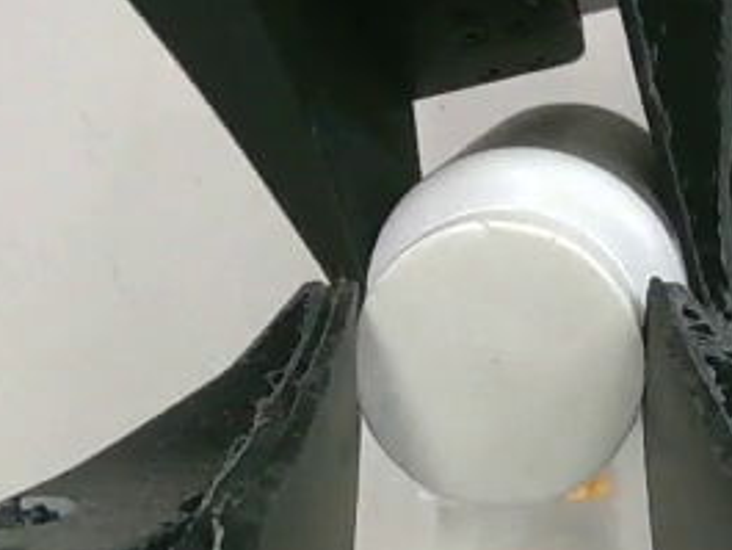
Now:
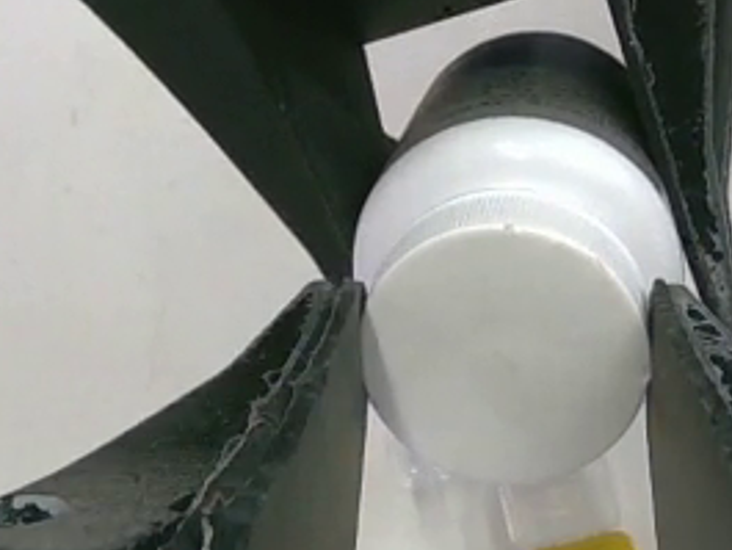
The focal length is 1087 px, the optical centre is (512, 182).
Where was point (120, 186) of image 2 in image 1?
[241, 184]
